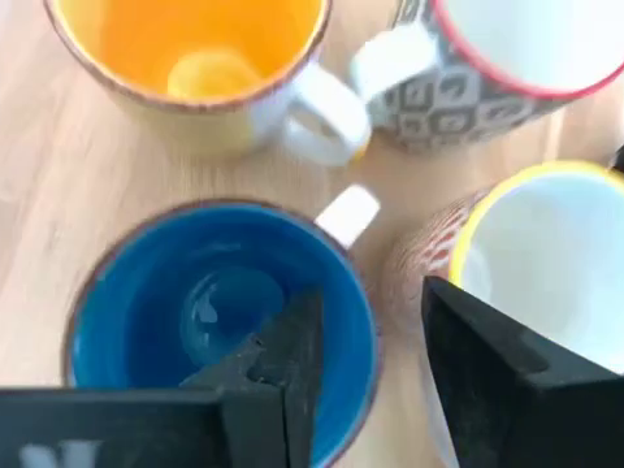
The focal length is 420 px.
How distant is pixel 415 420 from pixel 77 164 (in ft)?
0.82

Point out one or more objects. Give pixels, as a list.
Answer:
- blue mug (220, 324)

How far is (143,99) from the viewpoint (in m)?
0.12

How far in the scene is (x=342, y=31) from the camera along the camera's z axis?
254 mm

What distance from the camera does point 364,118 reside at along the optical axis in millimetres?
152

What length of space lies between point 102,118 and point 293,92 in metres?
0.18

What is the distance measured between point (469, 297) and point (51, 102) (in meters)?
0.28

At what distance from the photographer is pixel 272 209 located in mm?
125

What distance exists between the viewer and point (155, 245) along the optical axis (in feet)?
0.39

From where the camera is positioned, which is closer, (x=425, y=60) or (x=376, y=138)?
(x=425, y=60)

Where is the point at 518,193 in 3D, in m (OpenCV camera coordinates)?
(0.072, -0.014, 0.144)

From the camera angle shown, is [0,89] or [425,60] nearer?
[425,60]

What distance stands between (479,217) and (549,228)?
0.185 feet

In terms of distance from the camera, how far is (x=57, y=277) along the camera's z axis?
0.822 ft

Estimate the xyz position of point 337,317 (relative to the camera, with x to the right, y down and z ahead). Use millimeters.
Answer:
(8, 27, 133)

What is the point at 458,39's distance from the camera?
0.459 ft

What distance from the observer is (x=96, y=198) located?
258mm

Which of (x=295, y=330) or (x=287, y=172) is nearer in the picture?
(x=295, y=330)
